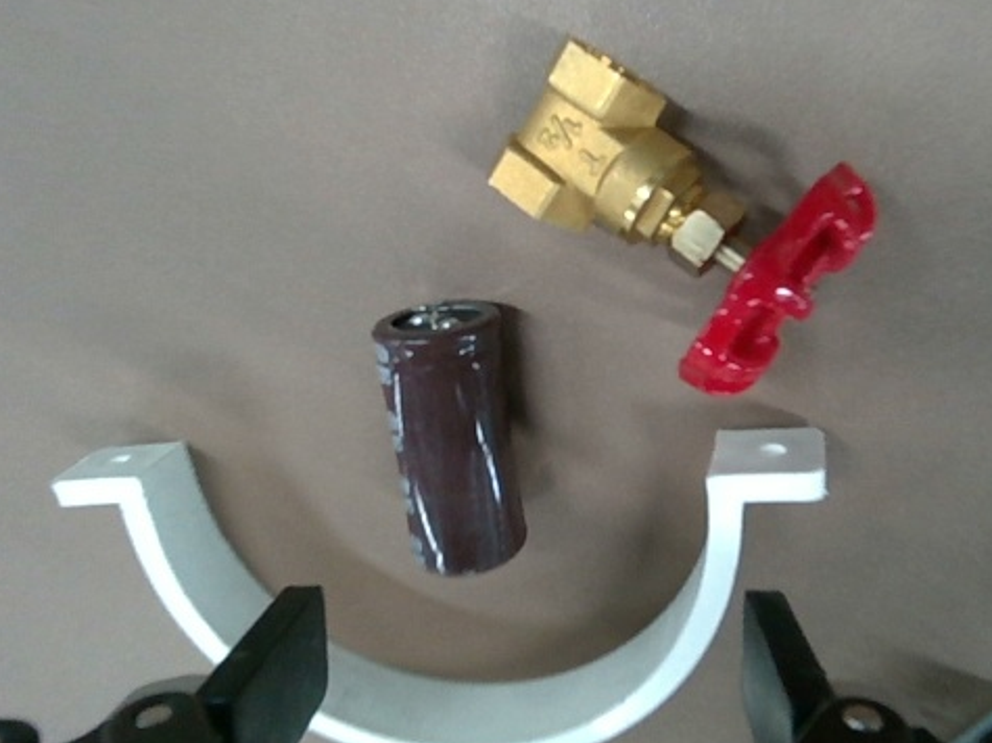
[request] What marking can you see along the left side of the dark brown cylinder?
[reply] A strip of pale printing runs along its left side.
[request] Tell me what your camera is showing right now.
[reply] A brass valve with a red handle, a dark brown capacitor and a white curved bracket lie on a plain greyish-brown surface, with black gripper fingers at the bottom.
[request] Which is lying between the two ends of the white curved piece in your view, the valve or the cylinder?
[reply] Cylinder
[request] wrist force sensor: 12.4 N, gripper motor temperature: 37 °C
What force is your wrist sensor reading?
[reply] 12.4 N
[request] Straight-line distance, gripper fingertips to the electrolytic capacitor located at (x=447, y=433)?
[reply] Distance is 0.050 meters.
